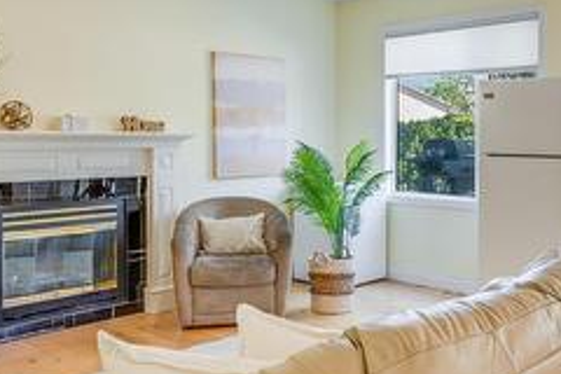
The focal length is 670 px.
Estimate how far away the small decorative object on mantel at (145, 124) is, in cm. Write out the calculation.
Edges: (118, 123), (165, 123)
Real size ≈ 32.3 cm
Size in the image = 165 − 118 = 47 px
Distance from the camera = focal length × real size / size in the image = 670 × 32.3 / 47 = 460.4 cm
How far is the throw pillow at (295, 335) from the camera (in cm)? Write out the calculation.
Edges: (236, 308), (340, 337)
Real size ≈ 22.7 cm
Size in the image = √((340 − 236)² + (337 − 308)²) = 108 px
Distance from the camera = focal length × real size / size in the image = 670 × 22.7 / 108 = 140.8 cm
